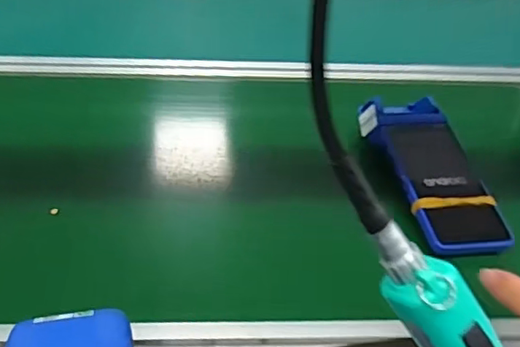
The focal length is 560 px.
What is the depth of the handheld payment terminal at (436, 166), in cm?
59.8
